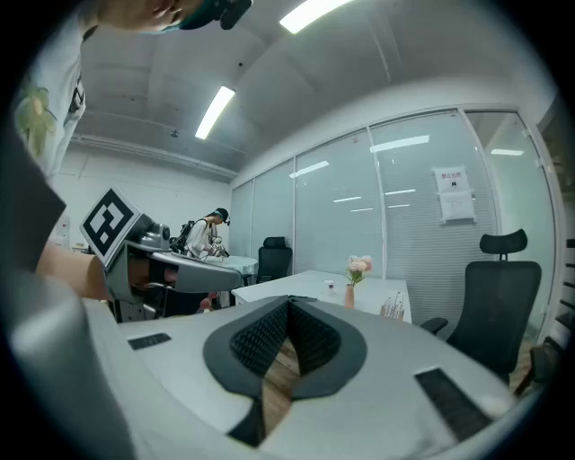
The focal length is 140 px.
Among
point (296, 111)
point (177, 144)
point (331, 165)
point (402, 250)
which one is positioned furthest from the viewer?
point (177, 144)

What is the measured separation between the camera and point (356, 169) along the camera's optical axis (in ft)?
4.425

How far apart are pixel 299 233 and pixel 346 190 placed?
0.806 meters

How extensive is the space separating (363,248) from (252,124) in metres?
3.272

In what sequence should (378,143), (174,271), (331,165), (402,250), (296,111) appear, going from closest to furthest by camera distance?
(174,271)
(402,250)
(378,143)
(331,165)
(296,111)

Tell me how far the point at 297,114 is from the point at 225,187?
8.705 feet

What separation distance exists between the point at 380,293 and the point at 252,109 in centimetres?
347.4

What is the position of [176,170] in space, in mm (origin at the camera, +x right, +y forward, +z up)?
(-2820, 2719, 1440)

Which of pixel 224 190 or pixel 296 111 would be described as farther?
pixel 224 190

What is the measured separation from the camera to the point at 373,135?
3.959ft

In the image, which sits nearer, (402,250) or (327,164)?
(402,250)

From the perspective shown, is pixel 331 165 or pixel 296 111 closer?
pixel 331 165

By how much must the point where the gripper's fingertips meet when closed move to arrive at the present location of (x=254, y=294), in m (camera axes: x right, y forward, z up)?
(-0.211, 0.724, -0.395)

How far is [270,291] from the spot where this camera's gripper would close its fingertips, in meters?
0.893

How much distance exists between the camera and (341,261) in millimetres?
1393

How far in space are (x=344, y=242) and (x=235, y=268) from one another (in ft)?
4.597

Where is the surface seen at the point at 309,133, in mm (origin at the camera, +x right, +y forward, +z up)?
(342, 1853, 1459)

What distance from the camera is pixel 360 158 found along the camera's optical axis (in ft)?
4.310

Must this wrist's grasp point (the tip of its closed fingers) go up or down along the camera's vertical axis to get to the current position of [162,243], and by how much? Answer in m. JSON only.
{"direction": "up", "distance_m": 0.028}

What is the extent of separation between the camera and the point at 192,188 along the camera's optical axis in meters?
2.985

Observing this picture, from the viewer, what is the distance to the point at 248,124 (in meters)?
2.578

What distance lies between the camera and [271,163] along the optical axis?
241.7 centimetres

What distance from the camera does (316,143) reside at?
172.6 centimetres

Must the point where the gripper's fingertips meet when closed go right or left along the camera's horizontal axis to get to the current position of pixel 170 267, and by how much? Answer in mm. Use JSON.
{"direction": "left", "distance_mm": 119}

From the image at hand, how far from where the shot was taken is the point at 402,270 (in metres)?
0.974

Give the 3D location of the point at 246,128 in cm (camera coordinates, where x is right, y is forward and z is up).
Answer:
(-95.8, 268.3, 231.4)

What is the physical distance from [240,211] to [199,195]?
1246 millimetres
